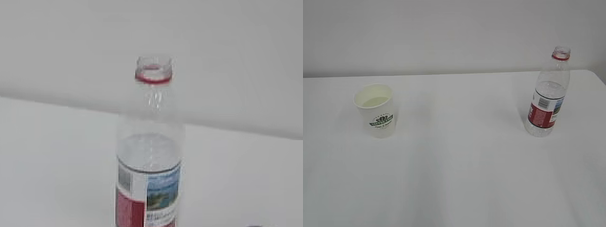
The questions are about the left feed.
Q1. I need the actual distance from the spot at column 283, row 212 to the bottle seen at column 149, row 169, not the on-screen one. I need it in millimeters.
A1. 226 mm.

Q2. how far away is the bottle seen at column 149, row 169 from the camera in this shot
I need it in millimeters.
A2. 459 mm.

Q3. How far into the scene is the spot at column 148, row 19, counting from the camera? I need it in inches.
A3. 27.6 in.

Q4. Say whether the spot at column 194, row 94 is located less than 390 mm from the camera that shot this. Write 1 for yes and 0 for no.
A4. 0

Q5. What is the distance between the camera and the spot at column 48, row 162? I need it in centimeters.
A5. 65.7 cm.

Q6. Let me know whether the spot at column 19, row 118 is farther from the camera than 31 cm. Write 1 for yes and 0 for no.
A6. 1

